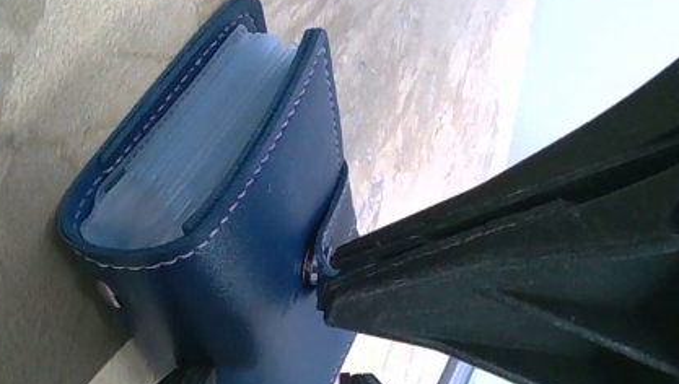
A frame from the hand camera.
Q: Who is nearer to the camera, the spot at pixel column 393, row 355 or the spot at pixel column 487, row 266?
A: The spot at pixel column 487, row 266
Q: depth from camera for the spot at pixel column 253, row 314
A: 5.8 inches
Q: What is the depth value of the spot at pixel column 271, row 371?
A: 6.5 inches
